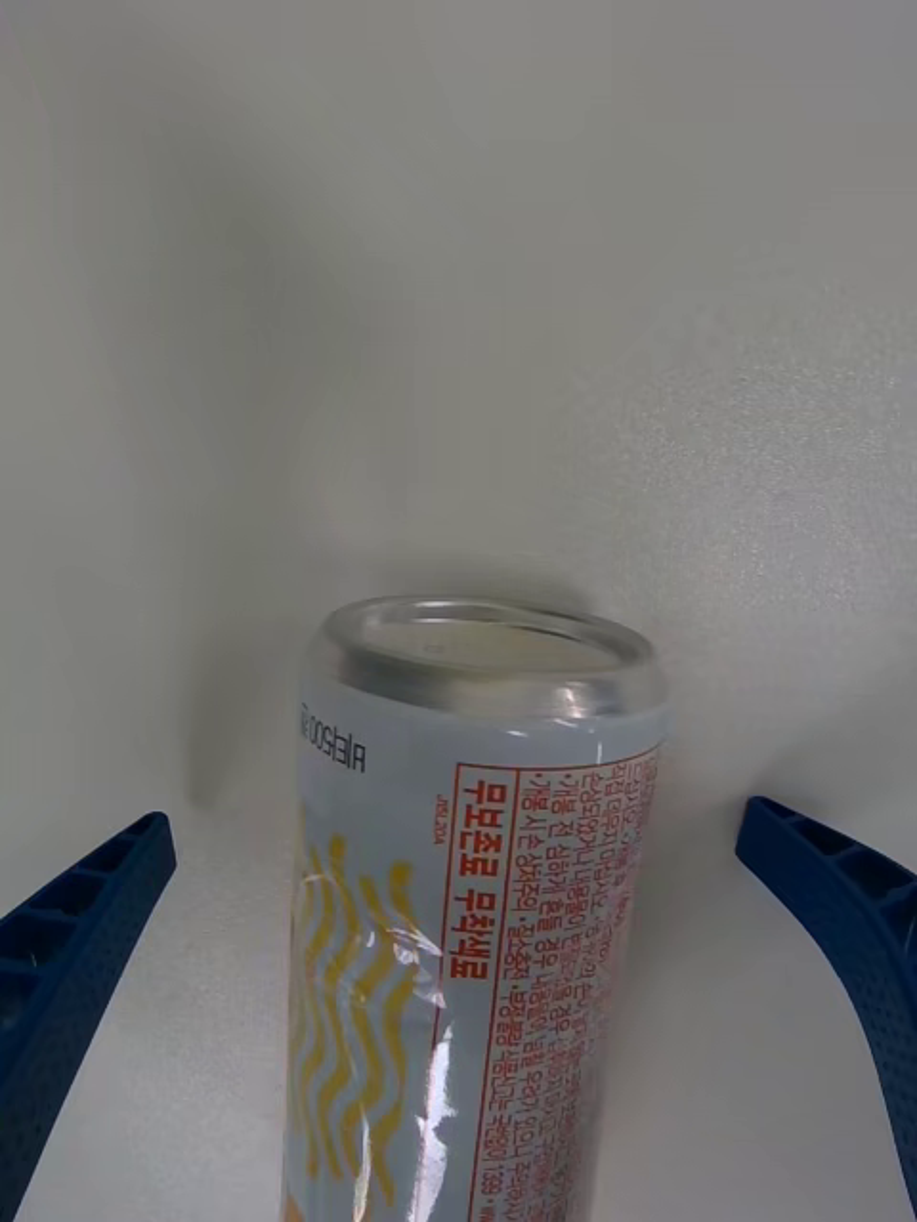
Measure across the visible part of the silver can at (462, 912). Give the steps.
True size ≈ 4.6 cm
Edge pixels: (293, 907), (627, 918)
Size in pixels = sqrt((627 - 293)^2 + (918 - 907)^2) = 334 px
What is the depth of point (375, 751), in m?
0.089
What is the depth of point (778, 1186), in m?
0.150
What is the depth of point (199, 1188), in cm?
16.5
